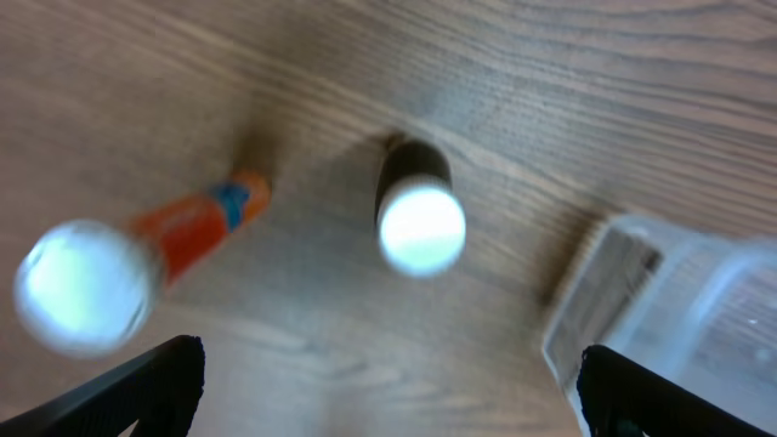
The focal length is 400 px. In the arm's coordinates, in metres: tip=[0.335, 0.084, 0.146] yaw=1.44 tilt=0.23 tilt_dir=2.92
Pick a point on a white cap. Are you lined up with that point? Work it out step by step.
White cap: at (421, 222)
Spot straight below the gripper: (384, 218)
Gap right in the picture ≈ 0.012 m
Gap up in the picture ≈ 0.025 m
Picture right, in the arm's axes = (cos(yaw), sin(yaw)) = (cos(1.44), sin(1.44)) = (0.130, 0.991)
Picture up, in the arm's axes = (-sin(yaw), cos(yaw)) = (-0.991, 0.130)
Move = gap right × picture right + gap up × picture up = 0.012 × (0.130, 0.991) + 0.025 × (-0.991, 0.130) = (-0.023, 0.015) m
New position = tip + move = (0.335, 0.084) + (-0.023, 0.015) = (0.312, 0.099) m
Distance to move = √((-0.023)² + 0.015²) = 0.027 m
Lined up (within 0.02 m)? 0.027 ≥ 0.02, so no
